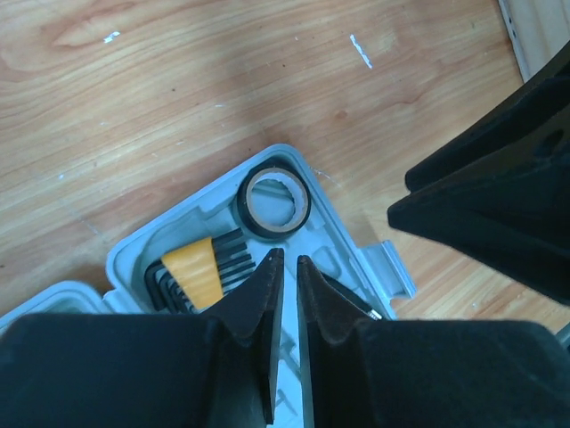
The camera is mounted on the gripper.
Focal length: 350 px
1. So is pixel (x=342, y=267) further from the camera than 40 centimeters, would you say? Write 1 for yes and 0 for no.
0
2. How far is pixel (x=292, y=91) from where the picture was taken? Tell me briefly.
It's 22.4 centimeters away.
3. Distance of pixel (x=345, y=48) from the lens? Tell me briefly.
The camera is 23.5 centimeters from pixel (x=345, y=48).
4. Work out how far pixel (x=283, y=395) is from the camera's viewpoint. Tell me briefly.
It's 21.5 centimeters away.
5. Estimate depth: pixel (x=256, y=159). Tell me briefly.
I'd estimate 19.3 centimeters.
